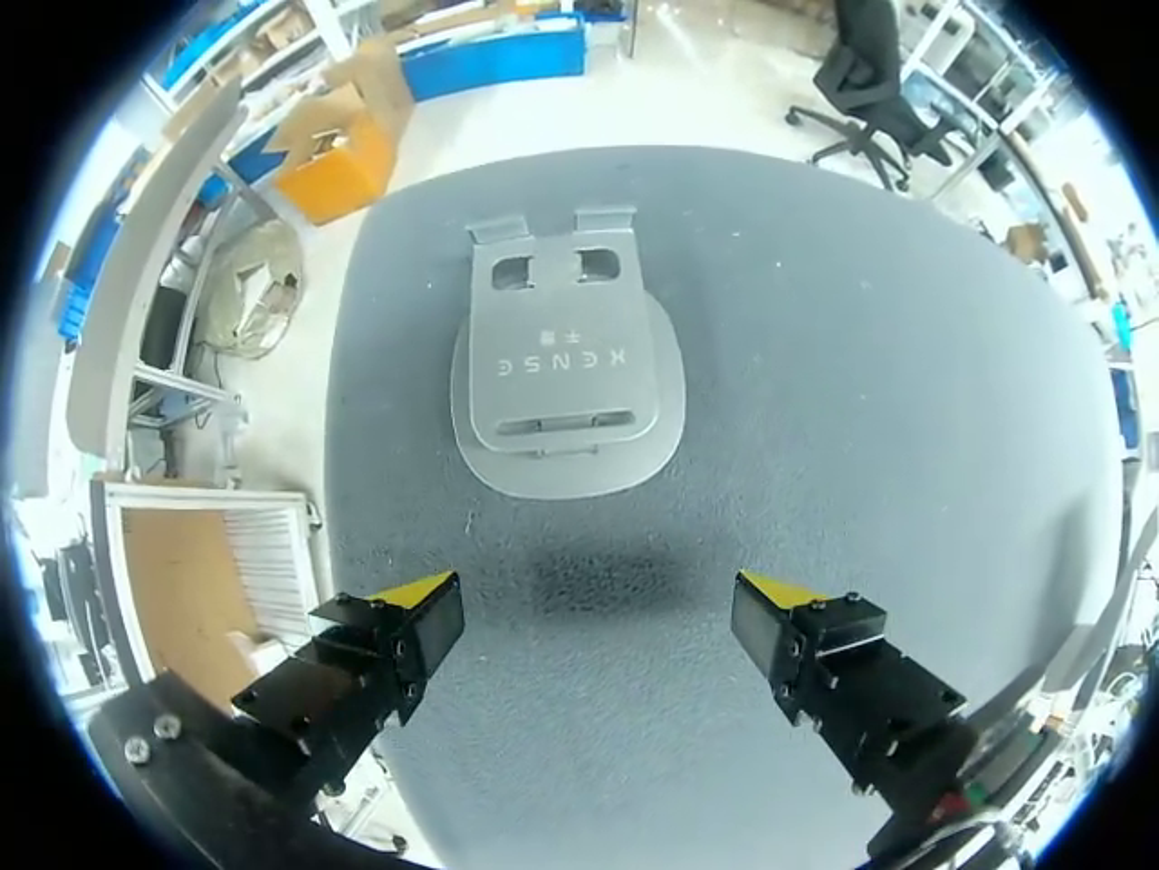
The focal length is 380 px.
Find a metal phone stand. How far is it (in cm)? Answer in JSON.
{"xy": [565, 374], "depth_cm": 11.6}
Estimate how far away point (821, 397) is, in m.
0.14
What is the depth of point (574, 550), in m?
0.13
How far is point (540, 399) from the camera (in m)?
0.12
